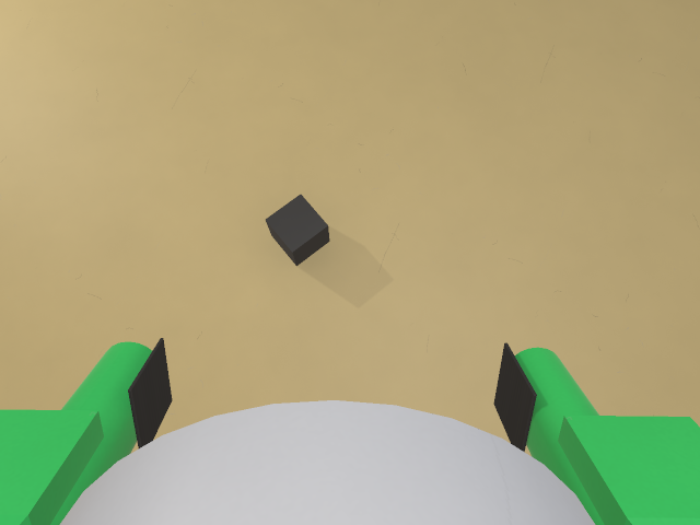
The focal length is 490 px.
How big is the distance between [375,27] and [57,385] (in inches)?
15.46

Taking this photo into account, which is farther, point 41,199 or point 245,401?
point 41,199

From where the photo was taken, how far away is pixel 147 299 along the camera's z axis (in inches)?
14.58

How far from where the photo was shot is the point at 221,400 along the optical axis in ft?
1.14

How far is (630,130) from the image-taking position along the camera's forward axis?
1.374 feet

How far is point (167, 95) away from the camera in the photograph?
426mm

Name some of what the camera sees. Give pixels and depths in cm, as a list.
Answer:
- block (299, 230): 35.4 cm

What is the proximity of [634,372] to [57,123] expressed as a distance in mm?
497

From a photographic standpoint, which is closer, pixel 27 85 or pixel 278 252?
pixel 278 252

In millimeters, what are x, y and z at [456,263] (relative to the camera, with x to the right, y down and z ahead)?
(82, 0, 381)

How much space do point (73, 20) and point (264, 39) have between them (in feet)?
0.58

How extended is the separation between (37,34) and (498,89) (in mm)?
415

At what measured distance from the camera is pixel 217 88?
42.9 cm

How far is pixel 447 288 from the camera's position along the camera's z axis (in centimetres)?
37.5

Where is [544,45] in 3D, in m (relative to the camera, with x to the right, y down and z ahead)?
(0.175, -0.196, 0.446)

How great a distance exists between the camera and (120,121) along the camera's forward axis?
418 mm

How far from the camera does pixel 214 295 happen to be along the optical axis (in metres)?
0.37

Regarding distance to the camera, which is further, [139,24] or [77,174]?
[139,24]
